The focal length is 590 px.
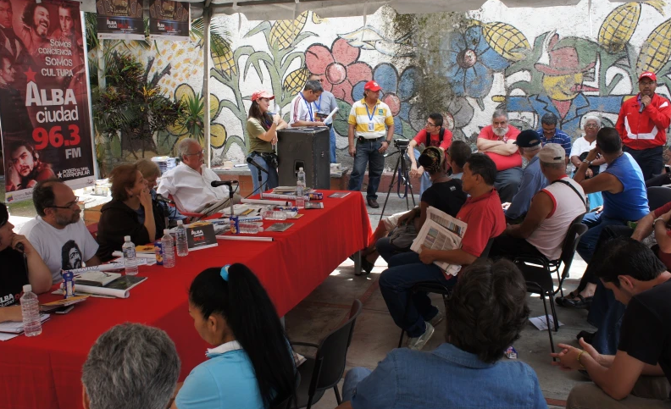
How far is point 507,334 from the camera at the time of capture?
190 centimetres

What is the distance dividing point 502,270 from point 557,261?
2760mm

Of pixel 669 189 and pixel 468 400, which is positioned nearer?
pixel 468 400

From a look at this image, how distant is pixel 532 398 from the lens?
187 cm

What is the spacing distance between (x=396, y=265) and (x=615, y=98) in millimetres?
6091

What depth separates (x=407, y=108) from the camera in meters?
9.97

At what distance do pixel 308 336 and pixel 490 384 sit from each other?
9.43 ft

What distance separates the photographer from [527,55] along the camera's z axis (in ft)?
30.3

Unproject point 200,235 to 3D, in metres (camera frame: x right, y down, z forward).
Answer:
(-0.92, 0.21, 4.01)

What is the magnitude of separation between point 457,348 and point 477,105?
27.1 feet

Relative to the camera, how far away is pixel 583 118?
9.15m

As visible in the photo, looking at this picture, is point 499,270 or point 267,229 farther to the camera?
point 267,229

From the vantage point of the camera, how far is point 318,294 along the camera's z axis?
553 centimetres

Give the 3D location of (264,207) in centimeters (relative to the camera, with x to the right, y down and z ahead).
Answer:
(-61, 3, 507)

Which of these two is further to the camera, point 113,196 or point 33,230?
point 113,196

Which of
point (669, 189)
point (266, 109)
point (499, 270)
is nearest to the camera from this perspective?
point (499, 270)

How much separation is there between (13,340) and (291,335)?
2418 millimetres

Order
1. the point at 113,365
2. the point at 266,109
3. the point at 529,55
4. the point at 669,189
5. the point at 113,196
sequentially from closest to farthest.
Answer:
the point at 113,365
the point at 113,196
the point at 669,189
the point at 266,109
the point at 529,55

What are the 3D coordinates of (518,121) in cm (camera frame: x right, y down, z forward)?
(293, -132, 942)

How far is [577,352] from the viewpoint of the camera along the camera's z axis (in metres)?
2.83

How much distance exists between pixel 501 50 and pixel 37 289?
8090mm

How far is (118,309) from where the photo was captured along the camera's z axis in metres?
2.86

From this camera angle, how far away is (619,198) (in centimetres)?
489
